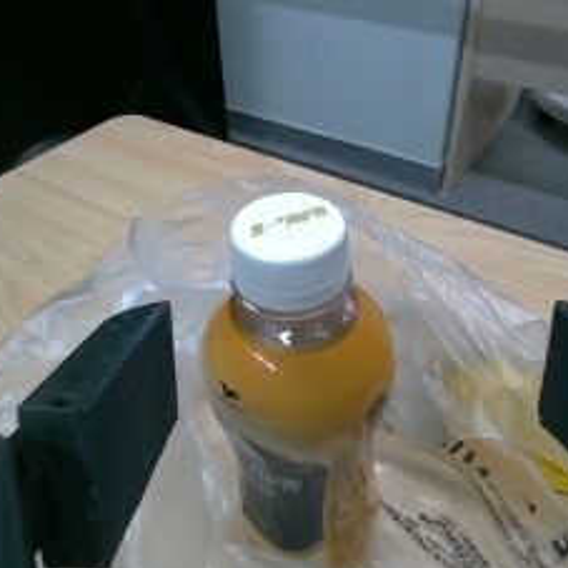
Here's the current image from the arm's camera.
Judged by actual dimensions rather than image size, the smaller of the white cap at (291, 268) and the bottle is the white cap.
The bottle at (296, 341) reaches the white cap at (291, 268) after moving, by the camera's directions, 1 mm to the left, 18 mm up and 15 mm back.
